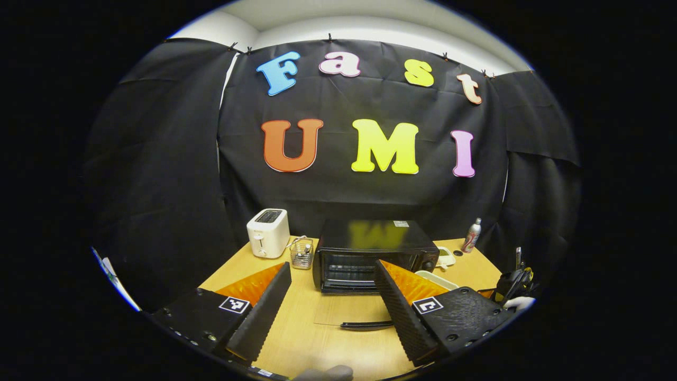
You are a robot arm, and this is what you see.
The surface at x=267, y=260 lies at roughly 0.53 m from the camera.
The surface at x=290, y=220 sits 0.80 m from the camera.
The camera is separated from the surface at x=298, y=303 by 0.36 m.
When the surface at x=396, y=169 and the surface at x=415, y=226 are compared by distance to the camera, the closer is the surface at x=415, y=226.
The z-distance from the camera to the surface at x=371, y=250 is 0.36 m.
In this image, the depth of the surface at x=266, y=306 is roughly 0.08 m.
